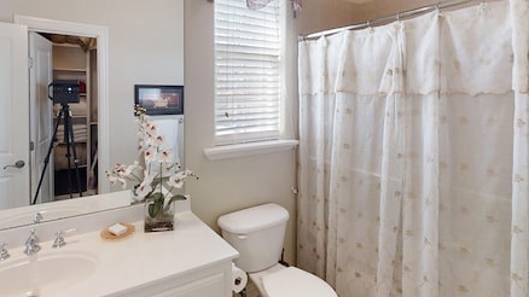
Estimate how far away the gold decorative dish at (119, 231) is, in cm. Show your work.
Endpoints: (100, 236), (134, 227)
True size ≈ 15.8 cm
Size in the image = sqrt((134 - 100)^2 + (236 - 227)^2) = 35 px
Focal length ≈ 320 px
Depth = focal length * true size / size in the image = 320 * 15.8 / 35 = 144.5 cm
